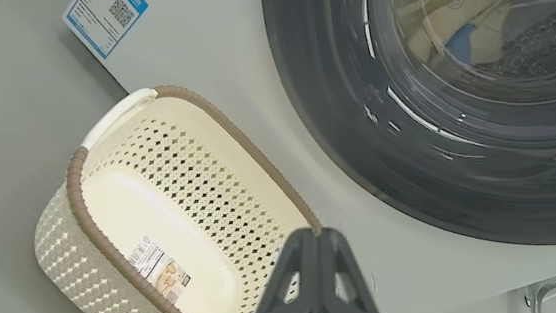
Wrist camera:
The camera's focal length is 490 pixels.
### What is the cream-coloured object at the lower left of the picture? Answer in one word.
Basket

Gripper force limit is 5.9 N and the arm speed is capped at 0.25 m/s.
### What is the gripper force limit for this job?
5.9 N

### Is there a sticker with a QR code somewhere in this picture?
Yes, there is.

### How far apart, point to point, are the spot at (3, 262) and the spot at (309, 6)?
around 36.5 centimetres

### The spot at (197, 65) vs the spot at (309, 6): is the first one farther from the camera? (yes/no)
yes

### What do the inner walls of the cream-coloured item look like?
They are covered with rows of small cut-out holes.

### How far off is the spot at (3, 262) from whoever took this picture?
around 45.2 centimetres

